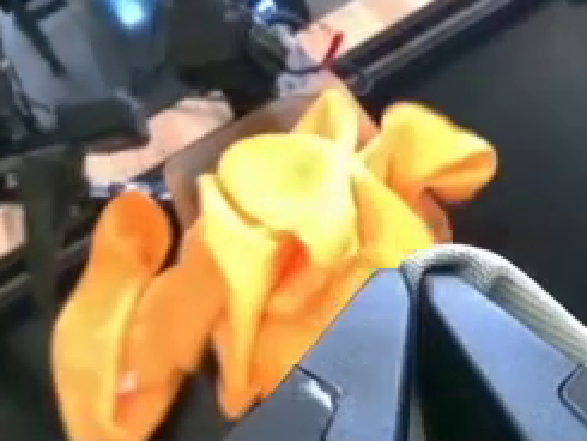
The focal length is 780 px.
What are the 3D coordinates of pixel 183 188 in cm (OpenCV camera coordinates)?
(-10.3, -3.2, 75.6)

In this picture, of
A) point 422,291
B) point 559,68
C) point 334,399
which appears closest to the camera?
point 334,399

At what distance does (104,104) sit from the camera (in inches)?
16.60

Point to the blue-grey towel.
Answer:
(499,295)

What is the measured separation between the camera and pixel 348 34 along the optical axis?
910mm

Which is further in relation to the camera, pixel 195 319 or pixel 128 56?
pixel 128 56

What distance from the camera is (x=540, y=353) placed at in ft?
0.26

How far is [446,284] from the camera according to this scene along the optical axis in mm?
99

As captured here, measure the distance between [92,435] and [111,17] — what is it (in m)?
2.48

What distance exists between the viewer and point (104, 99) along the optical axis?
0.42 m

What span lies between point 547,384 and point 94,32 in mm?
2965

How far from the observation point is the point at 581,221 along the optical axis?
616 millimetres

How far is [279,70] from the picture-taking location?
0.75 m

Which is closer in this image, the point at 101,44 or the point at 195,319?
the point at 195,319

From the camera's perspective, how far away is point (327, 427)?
0.07m

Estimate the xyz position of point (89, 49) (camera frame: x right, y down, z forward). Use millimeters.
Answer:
(-711, -606, 2789)

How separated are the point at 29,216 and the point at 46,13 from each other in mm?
2887

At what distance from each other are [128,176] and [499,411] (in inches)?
32.30
